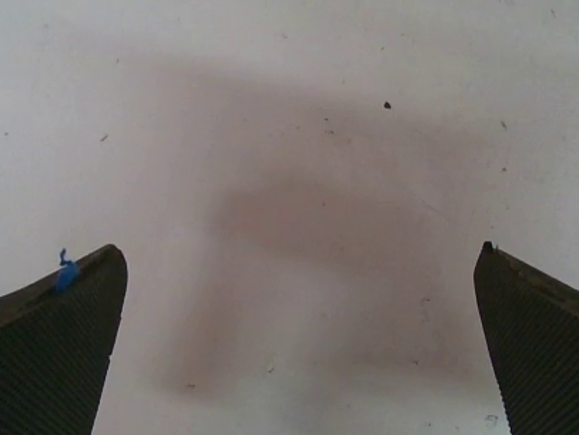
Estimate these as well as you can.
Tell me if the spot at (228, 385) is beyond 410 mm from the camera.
Nope.
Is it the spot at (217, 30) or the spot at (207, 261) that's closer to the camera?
The spot at (207, 261).
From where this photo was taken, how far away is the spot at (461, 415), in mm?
About 173 mm.
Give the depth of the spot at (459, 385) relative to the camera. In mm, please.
About 176 mm.
